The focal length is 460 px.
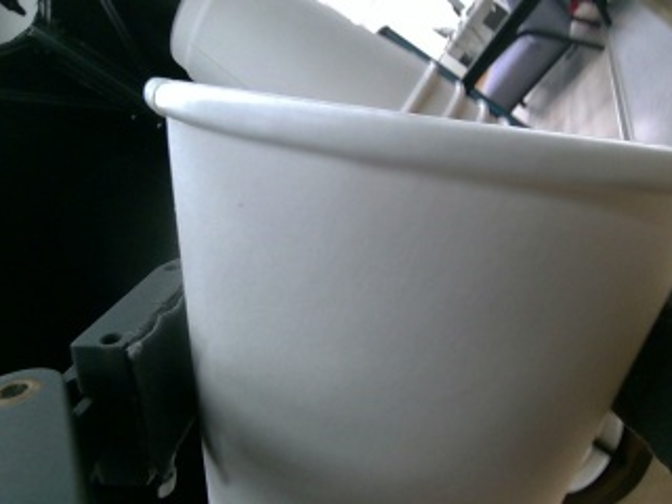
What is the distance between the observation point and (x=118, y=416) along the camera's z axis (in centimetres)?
6.7

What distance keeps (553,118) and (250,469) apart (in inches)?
131.15

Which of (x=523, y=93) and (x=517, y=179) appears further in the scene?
(x=523, y=93)

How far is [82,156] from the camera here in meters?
1.355

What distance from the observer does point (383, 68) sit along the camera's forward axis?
0.205 metres

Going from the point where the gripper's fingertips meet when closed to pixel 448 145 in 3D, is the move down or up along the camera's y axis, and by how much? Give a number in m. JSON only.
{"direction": "up", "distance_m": 0.017}

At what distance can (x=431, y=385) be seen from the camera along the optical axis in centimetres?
5.5

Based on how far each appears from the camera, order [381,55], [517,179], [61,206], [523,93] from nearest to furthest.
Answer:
[517,179] → [381,55] → [61,206] → [523,93]

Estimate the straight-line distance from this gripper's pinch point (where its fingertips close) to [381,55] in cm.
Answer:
13.5

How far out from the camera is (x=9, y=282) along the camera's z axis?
3.787ft

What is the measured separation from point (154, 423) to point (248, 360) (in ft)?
0.067

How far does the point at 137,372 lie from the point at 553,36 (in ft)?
11.539

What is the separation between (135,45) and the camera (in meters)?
1.342

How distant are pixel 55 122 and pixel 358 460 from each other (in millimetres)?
1564

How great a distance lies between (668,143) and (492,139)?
6.652ft

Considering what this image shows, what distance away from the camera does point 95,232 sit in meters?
1.307

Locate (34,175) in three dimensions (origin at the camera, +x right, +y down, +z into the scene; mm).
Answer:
(-814, -208, 1273)

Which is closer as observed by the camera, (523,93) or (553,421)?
(553,421)

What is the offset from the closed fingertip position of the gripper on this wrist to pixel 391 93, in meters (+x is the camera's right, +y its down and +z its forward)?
(0.010, -0.077, 0.091)

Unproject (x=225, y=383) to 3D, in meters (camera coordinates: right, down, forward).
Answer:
(-0.016, 0.019, 0.068)

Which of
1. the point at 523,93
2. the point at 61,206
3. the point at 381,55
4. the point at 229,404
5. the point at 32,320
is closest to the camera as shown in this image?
the point at 229,404

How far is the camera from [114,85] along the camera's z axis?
1.352 m

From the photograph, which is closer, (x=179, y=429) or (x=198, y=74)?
(x=179, y=429)

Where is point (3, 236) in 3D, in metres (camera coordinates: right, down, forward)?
(-0.835, -0.040, 1.186)

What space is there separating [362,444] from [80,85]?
160.6 centimetres

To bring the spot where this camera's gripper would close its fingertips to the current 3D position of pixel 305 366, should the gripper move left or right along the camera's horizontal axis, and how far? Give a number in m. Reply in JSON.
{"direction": "left", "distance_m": 0.019}

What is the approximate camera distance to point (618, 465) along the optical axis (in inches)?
11.23
